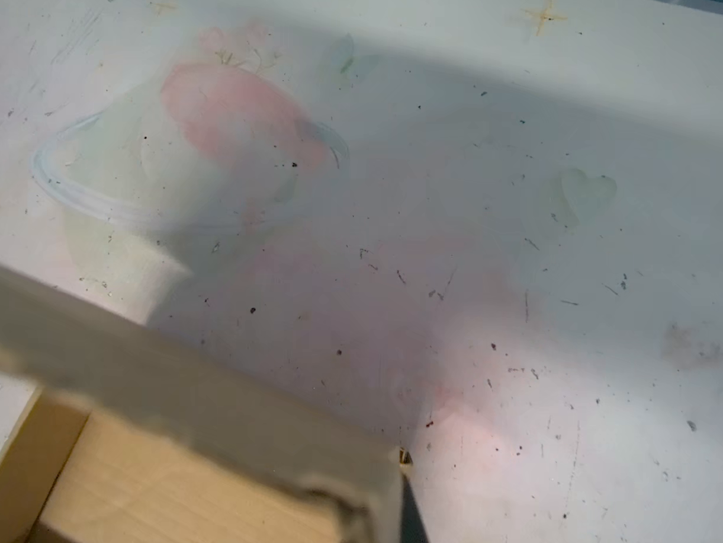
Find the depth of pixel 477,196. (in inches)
11 in
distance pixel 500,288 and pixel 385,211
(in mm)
90 mm
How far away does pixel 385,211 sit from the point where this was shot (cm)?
28 cm
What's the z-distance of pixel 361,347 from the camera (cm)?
26 cm
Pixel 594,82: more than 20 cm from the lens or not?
yes
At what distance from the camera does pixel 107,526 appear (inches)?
10 in
